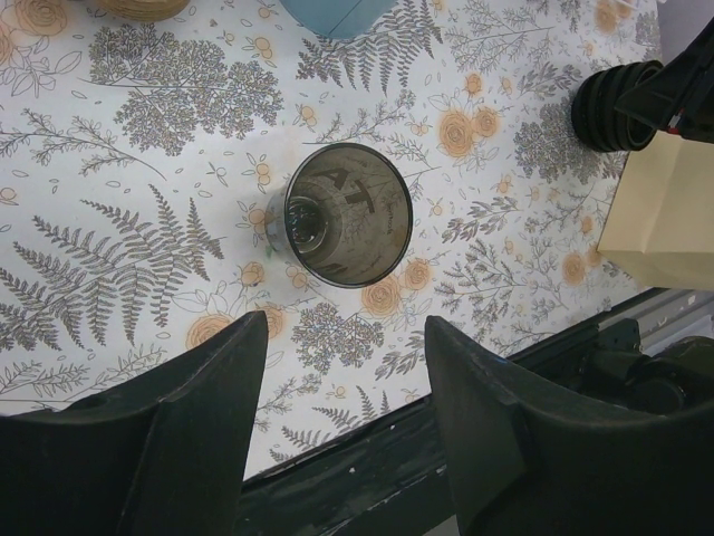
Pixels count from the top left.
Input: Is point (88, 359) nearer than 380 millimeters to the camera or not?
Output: Yes.
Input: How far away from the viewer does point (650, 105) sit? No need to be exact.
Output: Roughly 15 inches.
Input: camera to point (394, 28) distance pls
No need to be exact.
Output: Roughly 15 inches.
